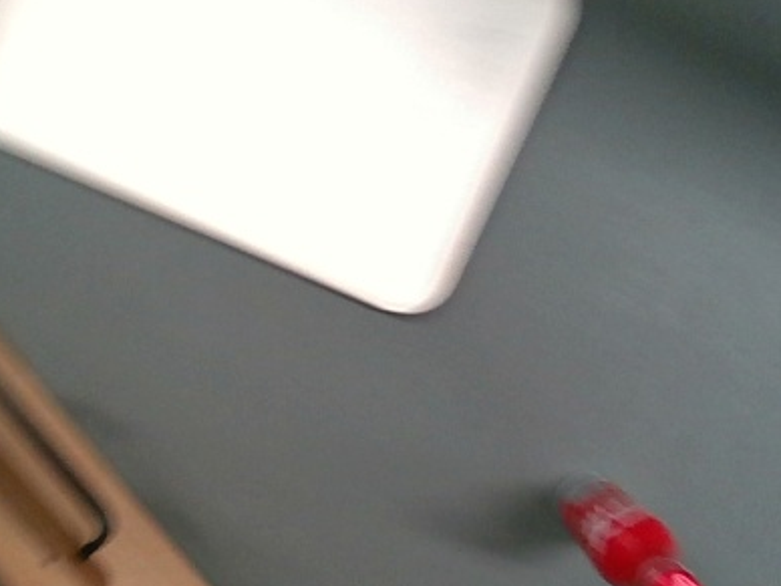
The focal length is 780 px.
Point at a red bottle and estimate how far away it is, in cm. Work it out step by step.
Position in the image: (631, 546)
Opposite edges: (605, 577), (660, 521)
Size in pixels = sqrt((660 - 605)^2 + (577 - 521)^2) = 78 px
True size ≈ 5.2 cm
Distance = focal length * true size / size in pixels = 780 * 5.2 / 78 = 52.0 cm
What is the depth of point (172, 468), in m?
0.603
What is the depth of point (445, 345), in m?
0.585
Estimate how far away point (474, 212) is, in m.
0.570
